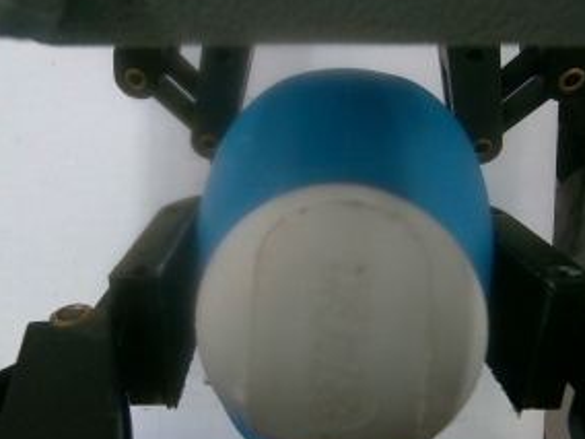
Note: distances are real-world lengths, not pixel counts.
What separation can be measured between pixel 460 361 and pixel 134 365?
0.174 ft

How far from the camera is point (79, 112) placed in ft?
1.14

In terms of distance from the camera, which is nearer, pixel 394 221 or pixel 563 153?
pixel 394 221

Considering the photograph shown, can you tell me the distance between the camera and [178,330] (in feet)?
0.27

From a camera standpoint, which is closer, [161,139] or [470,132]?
[470,132]

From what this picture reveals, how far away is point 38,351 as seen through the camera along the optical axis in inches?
2.50

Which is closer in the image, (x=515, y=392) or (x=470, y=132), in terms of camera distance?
(x=515, y=392)

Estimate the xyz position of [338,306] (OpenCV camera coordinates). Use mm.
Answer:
(6, 12, 63)

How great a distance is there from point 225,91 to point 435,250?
0.06 metres

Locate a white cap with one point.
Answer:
[340, 316]

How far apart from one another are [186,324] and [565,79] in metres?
0.10

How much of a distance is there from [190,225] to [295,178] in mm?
31

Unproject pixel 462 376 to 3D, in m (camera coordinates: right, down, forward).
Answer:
(0.025, 0.023, 0.065)

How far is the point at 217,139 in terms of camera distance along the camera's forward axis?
0.11 metres

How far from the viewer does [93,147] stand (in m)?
0.35

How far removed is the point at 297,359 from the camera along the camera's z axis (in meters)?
0.06

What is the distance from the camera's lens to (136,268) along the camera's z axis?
75 mm

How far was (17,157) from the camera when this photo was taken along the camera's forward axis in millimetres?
354
